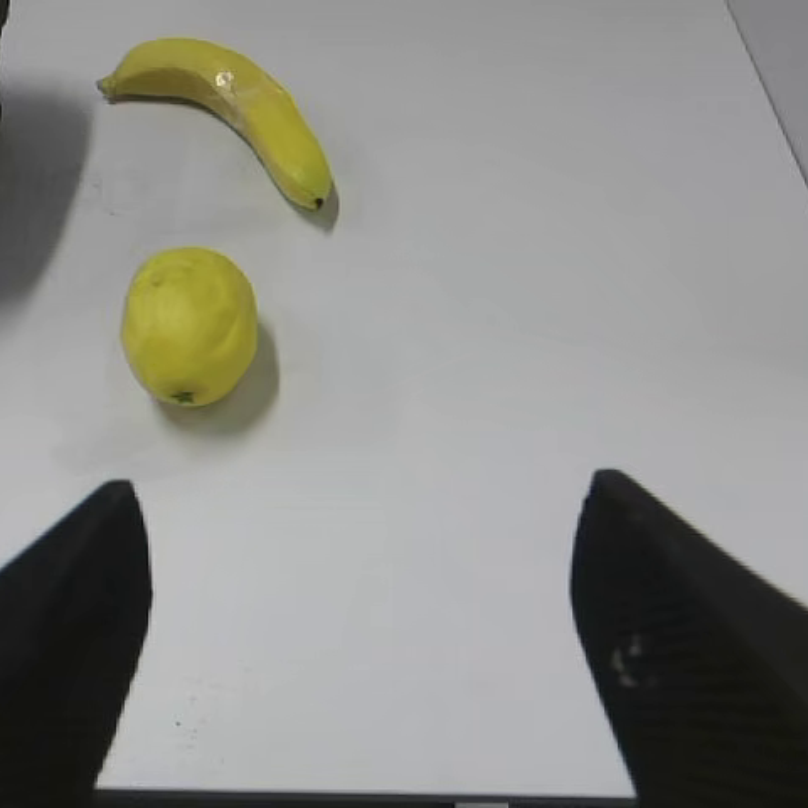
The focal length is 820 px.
closest to lens, the lemon or the banana - the lemon
the lemon width (real) - 0.060m
